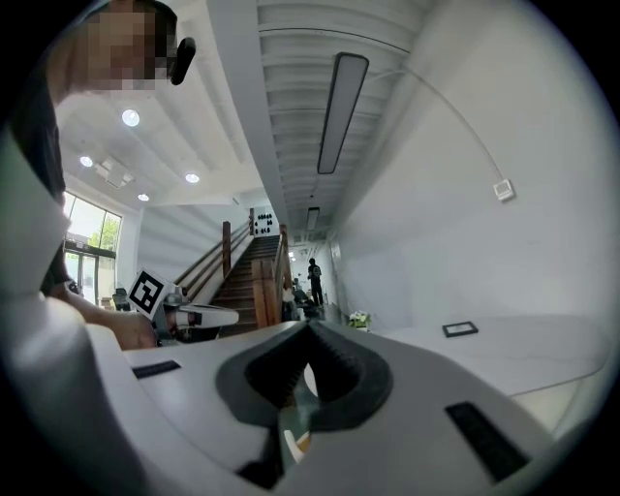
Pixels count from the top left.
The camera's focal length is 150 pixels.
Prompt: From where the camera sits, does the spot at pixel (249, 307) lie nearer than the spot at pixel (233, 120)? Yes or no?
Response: Yes

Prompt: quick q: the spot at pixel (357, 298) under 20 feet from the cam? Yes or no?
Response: Yes

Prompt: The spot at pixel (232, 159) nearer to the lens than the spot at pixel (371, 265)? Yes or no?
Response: No

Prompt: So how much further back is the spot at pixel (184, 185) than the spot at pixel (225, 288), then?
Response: About 5.8 feet

